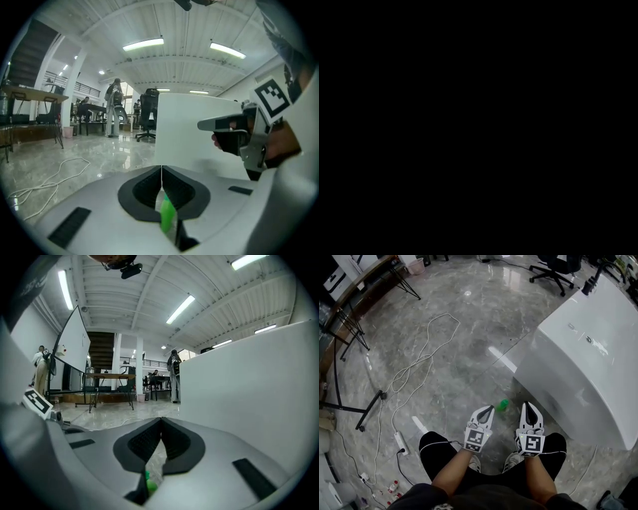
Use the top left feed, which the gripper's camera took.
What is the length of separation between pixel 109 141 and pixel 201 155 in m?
1.636

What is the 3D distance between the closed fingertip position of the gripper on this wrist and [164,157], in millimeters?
285

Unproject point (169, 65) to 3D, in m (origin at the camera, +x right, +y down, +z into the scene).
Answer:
(0.339, -2.668, 2.623)

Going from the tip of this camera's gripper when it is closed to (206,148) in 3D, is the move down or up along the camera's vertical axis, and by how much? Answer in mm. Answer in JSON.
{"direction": "down", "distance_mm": 49}

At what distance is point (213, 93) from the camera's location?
172.67 inches

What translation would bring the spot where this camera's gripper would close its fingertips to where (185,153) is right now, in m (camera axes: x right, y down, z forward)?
(0.115, 0.077, 0.256)

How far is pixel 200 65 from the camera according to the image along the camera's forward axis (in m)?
2.360

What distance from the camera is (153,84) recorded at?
4.310m

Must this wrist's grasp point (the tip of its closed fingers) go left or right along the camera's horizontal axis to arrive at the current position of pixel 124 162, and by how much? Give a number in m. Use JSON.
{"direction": "left", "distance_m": 0.378}

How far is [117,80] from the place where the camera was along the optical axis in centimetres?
171.7

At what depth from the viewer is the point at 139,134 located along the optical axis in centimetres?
191.4

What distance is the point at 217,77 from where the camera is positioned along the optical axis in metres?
2.802

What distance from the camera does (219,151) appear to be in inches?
13.26

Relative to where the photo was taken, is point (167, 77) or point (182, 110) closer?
point (182, 110)

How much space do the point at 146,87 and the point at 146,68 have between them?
6.353 feet

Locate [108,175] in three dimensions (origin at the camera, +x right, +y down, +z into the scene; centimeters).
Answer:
(-40.7, 36.7, 45.8)

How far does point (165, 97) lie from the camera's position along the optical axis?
0.365 m

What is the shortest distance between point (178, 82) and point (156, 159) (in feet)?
15.516

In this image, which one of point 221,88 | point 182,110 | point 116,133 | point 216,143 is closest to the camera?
point 216,143

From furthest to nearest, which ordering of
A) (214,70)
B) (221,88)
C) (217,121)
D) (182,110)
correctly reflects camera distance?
(221,88)
(214,70)
(182,110)
(217,121)

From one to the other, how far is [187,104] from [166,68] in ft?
11.684

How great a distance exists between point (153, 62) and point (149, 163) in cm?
356.0

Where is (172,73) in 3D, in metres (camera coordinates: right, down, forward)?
(0.556, -2.671, 3.146)

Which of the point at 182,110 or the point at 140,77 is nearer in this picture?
the point at 182,110

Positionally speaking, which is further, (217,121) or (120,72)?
(120,72)

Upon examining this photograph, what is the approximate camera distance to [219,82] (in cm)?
315.1

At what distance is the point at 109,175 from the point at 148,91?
1576 mm
